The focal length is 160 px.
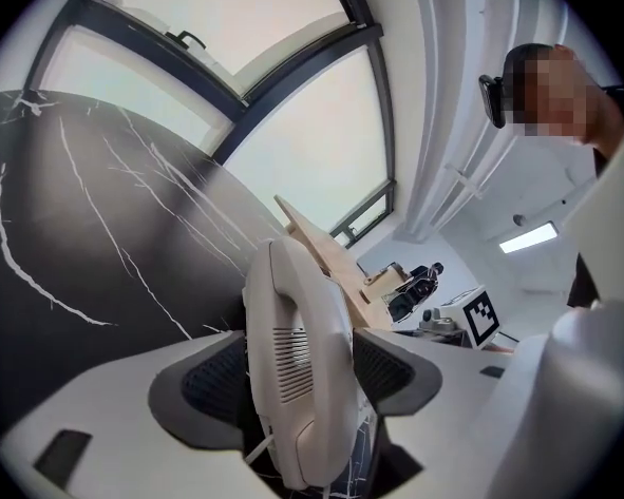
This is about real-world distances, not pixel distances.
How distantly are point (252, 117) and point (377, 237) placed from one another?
2603 mm

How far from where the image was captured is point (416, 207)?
7.599 feet

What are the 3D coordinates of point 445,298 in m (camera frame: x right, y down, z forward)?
(2.885, 1.025, 2.829)

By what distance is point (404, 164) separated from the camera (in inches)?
55.67

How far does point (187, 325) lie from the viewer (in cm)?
9.6

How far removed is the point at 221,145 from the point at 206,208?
591mm

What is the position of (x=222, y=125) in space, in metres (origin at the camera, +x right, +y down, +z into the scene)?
(-0.406, -0.583, 0.568)

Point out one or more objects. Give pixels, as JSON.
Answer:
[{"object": "desk telephone", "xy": [290, 301]}, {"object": "black marbled tabletop", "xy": [75, 248]}, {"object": "marker cube", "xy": [480, 315]}]

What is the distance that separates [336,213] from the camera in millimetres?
1847

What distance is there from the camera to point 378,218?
105.45 inches

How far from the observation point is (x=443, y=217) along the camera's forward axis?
179.8 centimetres

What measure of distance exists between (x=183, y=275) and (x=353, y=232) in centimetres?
263.3

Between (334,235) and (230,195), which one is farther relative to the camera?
(334,235)

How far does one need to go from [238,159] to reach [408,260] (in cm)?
358.9

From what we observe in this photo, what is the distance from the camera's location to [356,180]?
157.2 cm

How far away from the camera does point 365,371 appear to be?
0.234 ft

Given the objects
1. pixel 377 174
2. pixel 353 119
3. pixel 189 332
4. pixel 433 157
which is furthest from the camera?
pixel 377 174

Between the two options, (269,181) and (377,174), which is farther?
(377,174)
